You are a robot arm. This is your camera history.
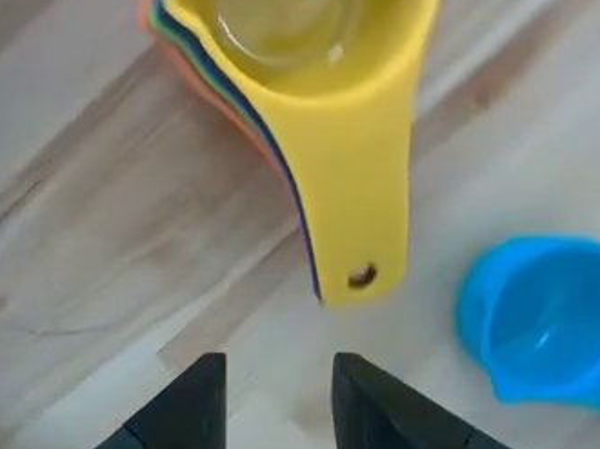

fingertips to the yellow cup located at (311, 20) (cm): right 1 / up 7 / forward 10
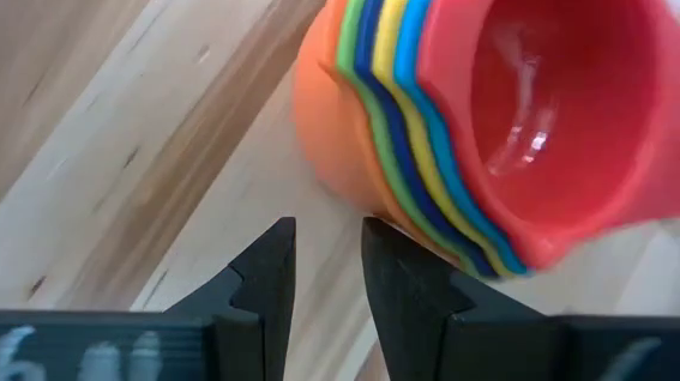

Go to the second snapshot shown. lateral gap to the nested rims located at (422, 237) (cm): right 2
